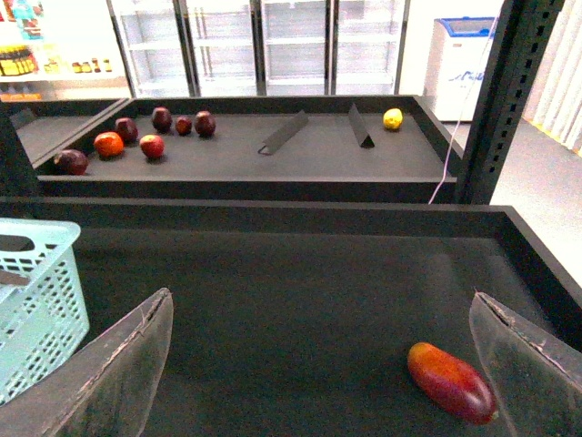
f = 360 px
Operator: Would a stick that only spans the distance from the camera to the yellow fruit at pixel 393,116 be long enough to touch the oblong red-orange fruit at pixel 449,381 from the camera?
Robot: yes
Operator: Would a camera move just long enough to touch the oblong red-orange fruit at pixel 449,381 be too short to touch the yellow fruit at pixel 393,116?
Robot: yes
Operator: A vertical partition drawn in the image halfway between the oblong red-orange fruit at pixel 449,381 and the apple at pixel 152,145 splits the picture in two. Which part holds the oblong red-orange fruit at pixel 449,381: right or left?
Robot: right
Operator: To push the apple off the farther of the photo's left and right edges, which side of it do I poke, left or right?
Robot: left
Operator: Which of the orange fruit at pixel 107,143 or the yellow fruit at pixel 393,116 does not have the other one to its left, from the camera's view?
Robot: the orange fruit
Operator: Compared with the yellow fruit at pixel 393,116, which side edge of the frame is the orange fruit at pixel 107,143 farther from, left or right?
Robot: right
